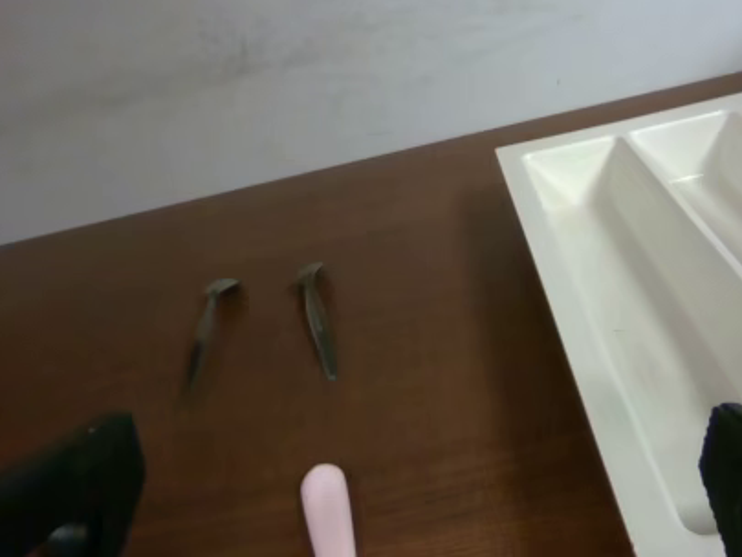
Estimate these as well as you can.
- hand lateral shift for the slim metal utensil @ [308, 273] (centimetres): 9.1 left
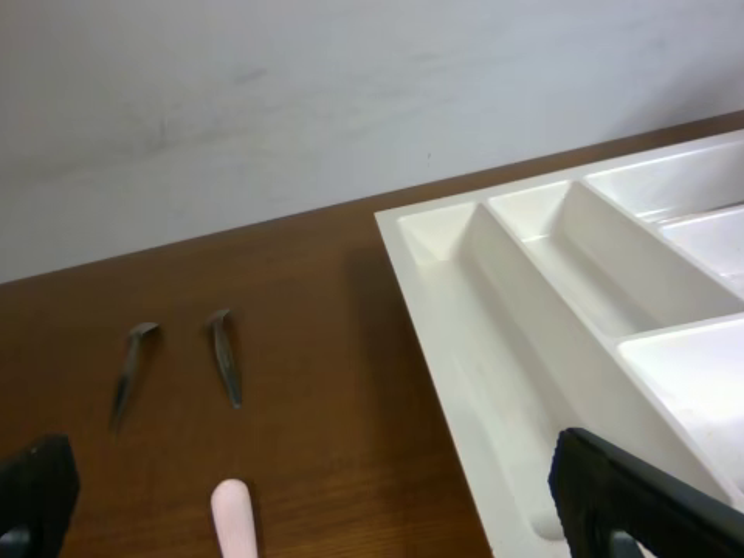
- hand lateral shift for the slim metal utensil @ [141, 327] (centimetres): 16.4 left
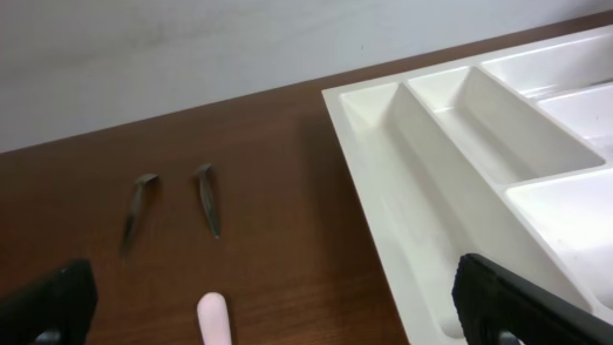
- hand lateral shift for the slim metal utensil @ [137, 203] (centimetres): 16.0 left
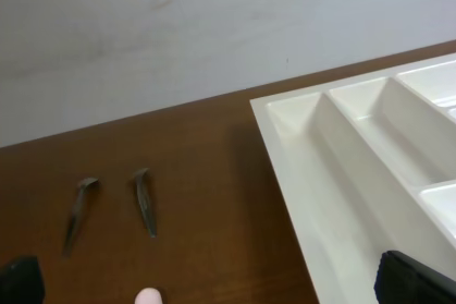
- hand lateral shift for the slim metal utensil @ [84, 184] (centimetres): 16.9 left
